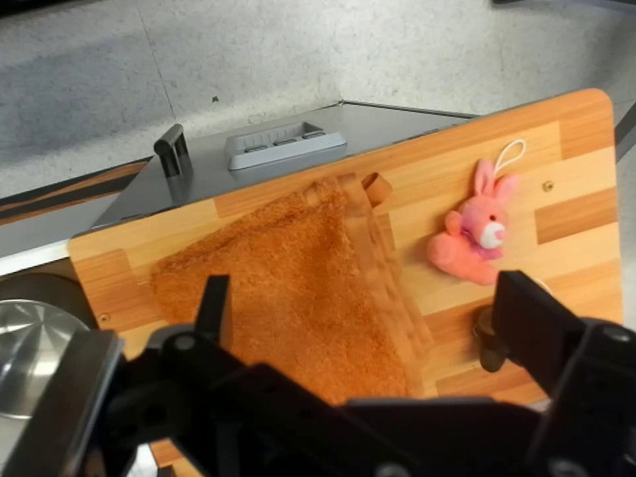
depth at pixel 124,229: 32.8 centimeters
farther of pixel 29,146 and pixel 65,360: Pixel 29,146
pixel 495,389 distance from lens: 40.9 centimeters
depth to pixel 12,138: 80.5 centimeters
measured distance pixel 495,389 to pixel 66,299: 35.7 centimeters
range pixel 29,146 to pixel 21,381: 55.2 centimeters
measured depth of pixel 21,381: 40.8 centimeters
